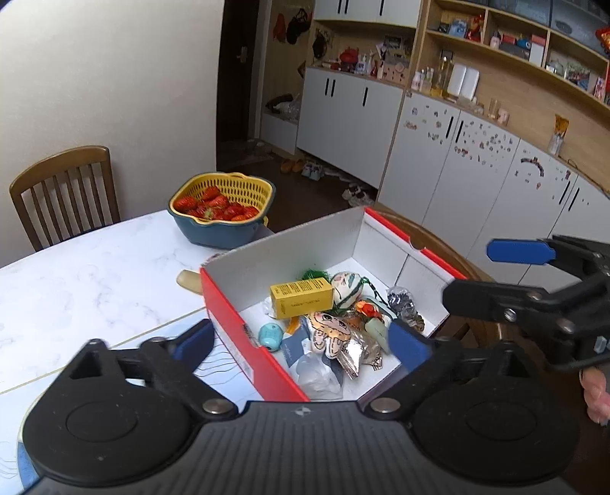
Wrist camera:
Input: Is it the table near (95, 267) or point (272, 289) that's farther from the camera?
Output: The table near (95, 267).
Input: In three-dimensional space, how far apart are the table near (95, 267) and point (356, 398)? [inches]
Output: The distance is about 18.2 inches.
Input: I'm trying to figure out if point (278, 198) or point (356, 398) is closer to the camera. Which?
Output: Point (356, 398) is nearer.
